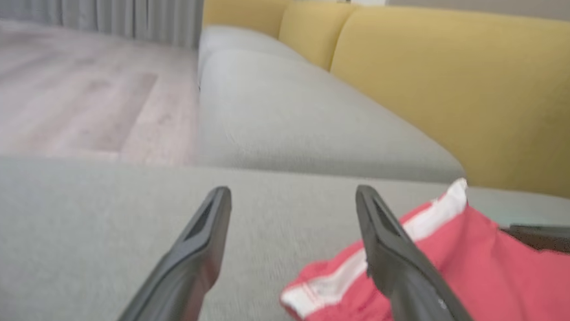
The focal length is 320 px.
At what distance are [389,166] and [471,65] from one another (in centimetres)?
39.2

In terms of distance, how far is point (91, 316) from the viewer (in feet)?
0.584

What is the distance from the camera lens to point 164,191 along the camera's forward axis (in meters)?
0.310

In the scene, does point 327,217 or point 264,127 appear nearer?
point 327,217

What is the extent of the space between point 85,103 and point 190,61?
1.400 m

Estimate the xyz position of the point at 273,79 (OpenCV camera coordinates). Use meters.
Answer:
(-0.034, -0.238, 0.948)

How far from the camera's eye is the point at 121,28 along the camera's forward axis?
3.156m

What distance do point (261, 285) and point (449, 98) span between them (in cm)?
80.0

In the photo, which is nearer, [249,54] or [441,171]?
[441,171]

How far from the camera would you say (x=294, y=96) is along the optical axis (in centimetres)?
81.7

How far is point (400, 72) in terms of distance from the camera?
1.054 meters

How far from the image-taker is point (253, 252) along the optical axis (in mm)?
252

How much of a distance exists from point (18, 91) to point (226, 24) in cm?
159.8

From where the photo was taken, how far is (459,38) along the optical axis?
0.837 m

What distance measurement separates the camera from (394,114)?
3.175 feet

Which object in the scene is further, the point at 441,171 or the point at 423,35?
the point at 423,35

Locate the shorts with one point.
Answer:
[481, 275]

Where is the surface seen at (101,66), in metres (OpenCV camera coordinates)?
(-1.164, -0.593, 2.029)
